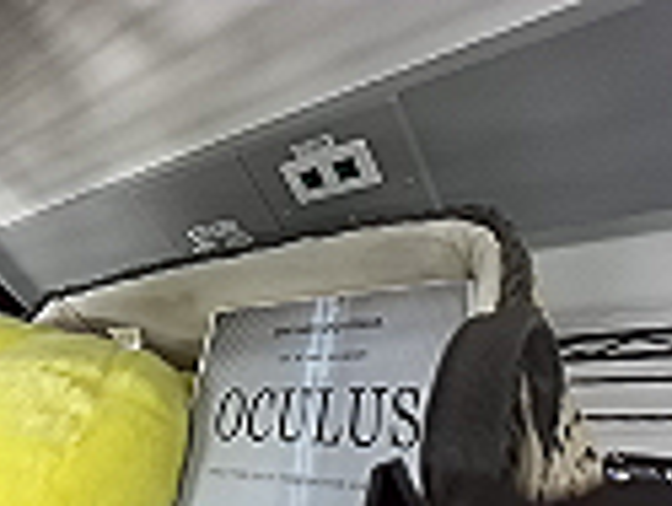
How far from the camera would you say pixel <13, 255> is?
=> 55.0 centimeters
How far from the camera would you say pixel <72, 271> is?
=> 52.7 centimeters
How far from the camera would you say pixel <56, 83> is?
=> 42.3 centimeters
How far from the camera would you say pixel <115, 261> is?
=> 48.8 centimeters
